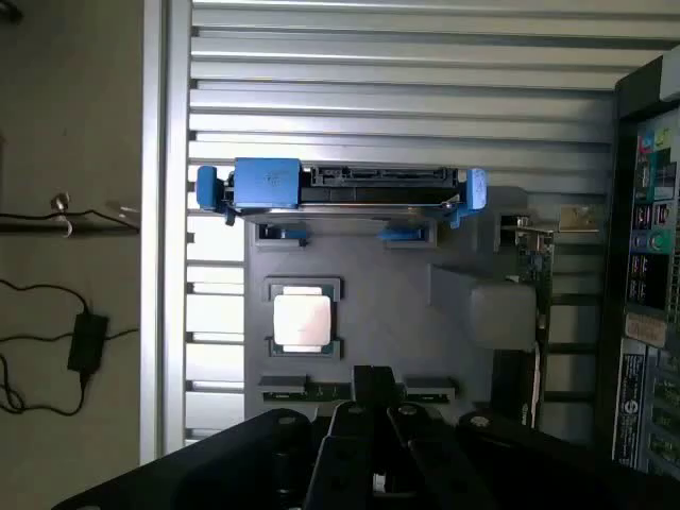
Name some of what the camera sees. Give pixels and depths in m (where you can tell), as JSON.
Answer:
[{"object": "ram", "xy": [307, 393], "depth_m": 0.312}, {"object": "black cable", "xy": [87, 342]}]

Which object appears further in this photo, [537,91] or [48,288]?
[48,288]

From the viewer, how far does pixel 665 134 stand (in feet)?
0.90

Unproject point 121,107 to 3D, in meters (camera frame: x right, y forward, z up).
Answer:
(-0.623, 1.188, 0.436)

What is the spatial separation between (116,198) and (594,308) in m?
1.23

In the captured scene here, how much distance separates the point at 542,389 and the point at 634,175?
6.82 inches

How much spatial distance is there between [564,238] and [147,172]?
0.33 m

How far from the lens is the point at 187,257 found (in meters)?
0.33

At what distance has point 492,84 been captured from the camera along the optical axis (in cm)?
32.3

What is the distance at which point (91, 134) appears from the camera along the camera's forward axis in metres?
1.19

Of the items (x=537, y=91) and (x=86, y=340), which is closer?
(x=537, y=91)

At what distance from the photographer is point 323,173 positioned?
0.17 m

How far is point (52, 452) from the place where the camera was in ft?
4.04

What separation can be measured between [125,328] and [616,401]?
3.990 feet

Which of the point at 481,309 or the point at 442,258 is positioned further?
the point at 442,258

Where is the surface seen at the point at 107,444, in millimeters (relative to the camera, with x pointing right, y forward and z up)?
(-684, 1224, -547)

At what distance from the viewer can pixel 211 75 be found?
329 mm

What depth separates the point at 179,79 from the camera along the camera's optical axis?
12.94 inches
